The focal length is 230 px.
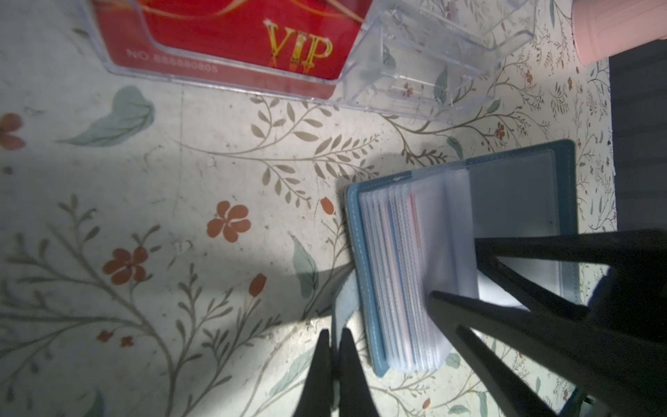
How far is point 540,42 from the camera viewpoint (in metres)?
0.267

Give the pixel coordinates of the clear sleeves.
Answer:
[407, 270]

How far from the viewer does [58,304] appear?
74mm

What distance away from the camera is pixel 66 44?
75 mm

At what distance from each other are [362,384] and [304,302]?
0.056m

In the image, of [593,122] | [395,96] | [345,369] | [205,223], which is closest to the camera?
[345,369]

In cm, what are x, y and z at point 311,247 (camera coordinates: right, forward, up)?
(-1.2, 11.9, -1.8)

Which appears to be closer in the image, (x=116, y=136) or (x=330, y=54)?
(x=116, y=136)

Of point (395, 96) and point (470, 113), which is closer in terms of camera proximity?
point (395, 96)

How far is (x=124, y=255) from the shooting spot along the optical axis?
0.083 meters

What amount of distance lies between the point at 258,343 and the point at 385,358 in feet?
0.237

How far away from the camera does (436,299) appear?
4.43 inches

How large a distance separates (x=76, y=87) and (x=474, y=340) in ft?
0.583

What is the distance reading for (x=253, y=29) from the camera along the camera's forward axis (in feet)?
0.276

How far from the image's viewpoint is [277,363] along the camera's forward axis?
110 mm

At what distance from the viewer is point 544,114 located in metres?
0.272

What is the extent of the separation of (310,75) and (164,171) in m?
0.072

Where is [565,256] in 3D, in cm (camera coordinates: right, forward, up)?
(11.5, 11.6, -2.2)
